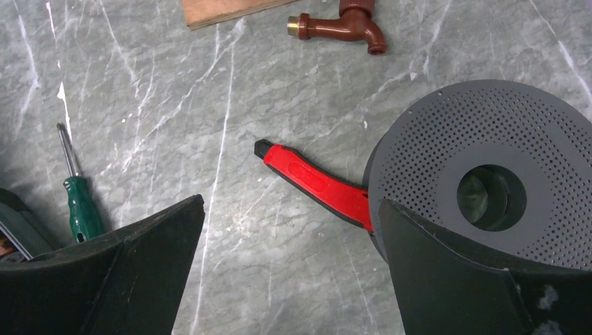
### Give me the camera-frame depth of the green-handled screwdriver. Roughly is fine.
Approximately 321 millimeters.

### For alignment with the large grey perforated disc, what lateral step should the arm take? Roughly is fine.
160 millimeters right.

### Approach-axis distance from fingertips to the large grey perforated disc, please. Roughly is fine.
Approximately 108 millimeters.

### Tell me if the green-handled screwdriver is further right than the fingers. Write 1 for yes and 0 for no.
0

